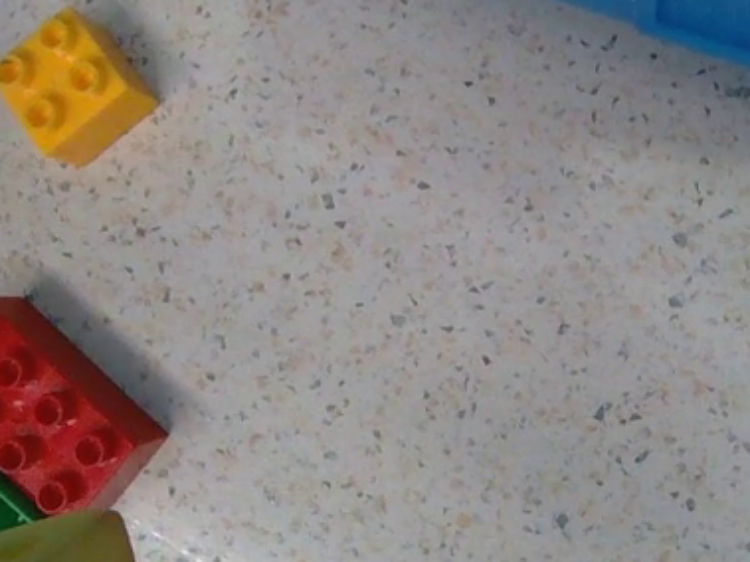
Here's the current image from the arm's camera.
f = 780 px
Q1. The gripper should steer clear of the small yellow lego at column 76, row 84. Does that mean moving down or up in the image?
A1. Down

Q2. Given a maximum fingertip travel of 3 inches, is the red lego at column 36, row 402 out of reach of the gripper?
A2. Yes

Q3. Judging by the picture, is the gripper right of the small yellow lego at column 76, row 84 or left of it?
A3. Right

